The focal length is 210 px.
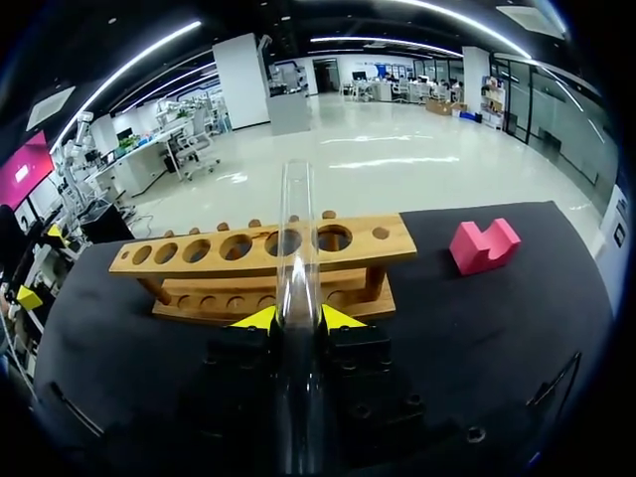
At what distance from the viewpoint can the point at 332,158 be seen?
242.6 centimetres

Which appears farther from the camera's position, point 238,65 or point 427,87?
point 427,87

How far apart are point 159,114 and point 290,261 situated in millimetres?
4673

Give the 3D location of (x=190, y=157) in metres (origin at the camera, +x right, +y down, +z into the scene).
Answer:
(-1.853, -1.195, 2.895)

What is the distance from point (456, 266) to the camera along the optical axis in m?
0.178

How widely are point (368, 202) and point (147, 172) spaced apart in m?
3.514

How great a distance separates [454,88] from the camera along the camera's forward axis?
3.752 m

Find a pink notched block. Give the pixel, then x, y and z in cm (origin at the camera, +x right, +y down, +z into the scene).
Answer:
(484,245), at (17.1, 1.4, 14.6)

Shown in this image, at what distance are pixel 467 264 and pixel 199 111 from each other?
3285 millimetres

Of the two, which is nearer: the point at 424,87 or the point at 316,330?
the point at 316,330

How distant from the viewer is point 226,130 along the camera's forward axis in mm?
4369

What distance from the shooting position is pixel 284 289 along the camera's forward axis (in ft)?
0.314

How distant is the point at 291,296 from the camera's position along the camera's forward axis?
94mm

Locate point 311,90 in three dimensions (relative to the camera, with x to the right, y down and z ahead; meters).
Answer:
(0.194, -4.052, 5.093)

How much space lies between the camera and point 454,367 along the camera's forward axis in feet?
0.347

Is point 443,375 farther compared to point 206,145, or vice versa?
point 206,145

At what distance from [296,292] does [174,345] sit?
156 millimetres

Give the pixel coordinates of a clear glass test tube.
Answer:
[296,229]

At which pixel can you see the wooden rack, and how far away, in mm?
(260,256), 116 mm

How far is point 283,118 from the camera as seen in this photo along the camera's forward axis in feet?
10.689
